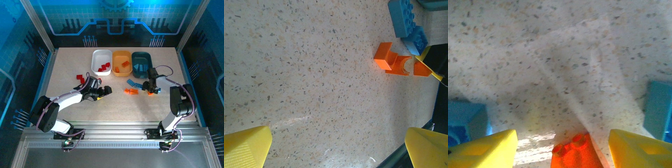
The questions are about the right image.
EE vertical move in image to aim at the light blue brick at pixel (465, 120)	up
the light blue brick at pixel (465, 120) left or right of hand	left
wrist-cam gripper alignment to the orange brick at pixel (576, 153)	1 centimeter to the right, 1 centimeter down
